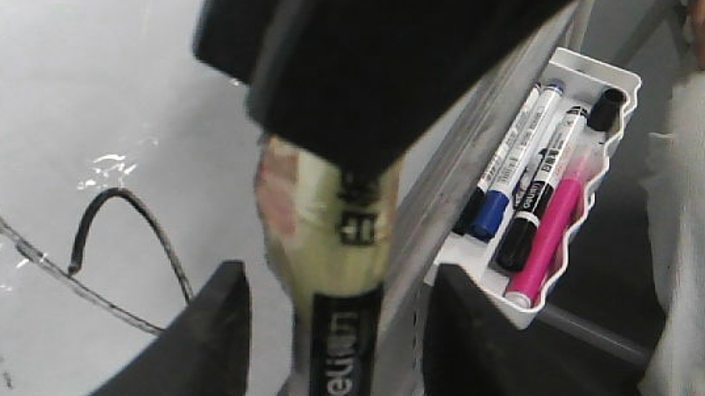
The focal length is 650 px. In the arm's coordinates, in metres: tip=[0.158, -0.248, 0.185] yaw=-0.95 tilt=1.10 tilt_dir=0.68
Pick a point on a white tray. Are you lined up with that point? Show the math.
White tray: pixel (524, 314)
Spot straight below the gripper: (337, 308)
Error right in the image ~ 0.084 m
Error up in the image ~ 0.109 m
Image right, in the arm's axes = (cos(yaw), sin(yaw)) = (cos(-0.95), sin(-0.95)) = (0.582, -0.813)
Image up, in the arm's axes = (-sin(yaw), cos(yaw)) = (0.813, 0.582)
Move = error right * image right + error up * image up = 0.084 * (0.582, -0.813) + 0.109 * (0.813, 0.582) = (0.138, -0.005) m
New position = tip + move = (0.158, -0.248) + (0.138, -0.005) = (0.296, -0.253) m
Distance to move = sqrt(0.138**2 + (-0.005)**2) = 0.138 m
Lined up (within 0.02 m)? 0.138 >= 0.02, so no
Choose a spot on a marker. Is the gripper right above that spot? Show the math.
Marker: pixel (339, 335)
Spot straight below the gripper: (337, 308)
Error right in the image ~ 0.002 m
Error up in the image ~ -0.011 m
Image right, in the arm's axes = (cos(yaw), sin(yaw)) = (cos(-0.95), sin(-0.95)) = (0.582, -0.813)
Image up, in the arm's axes = (-sin(yaw), cos(yaw)) = (0.813, 0.582)
Move = error right * image right + error up * image up = 0.002 * (0.582, -0.813) + (-0.011) * (0.813, 0.582) = (-0.008, -0.008) m
New position = tip + move = (0.158, -0.248) + (-0.008, -0.008) = (0.150, -0.256) m
Distance to move = sqrt((-0.008)**2 + (-0.008)**2) = 0.011 m
Lined up (within 0.02 m)? 0.011 < 0.02, so yes
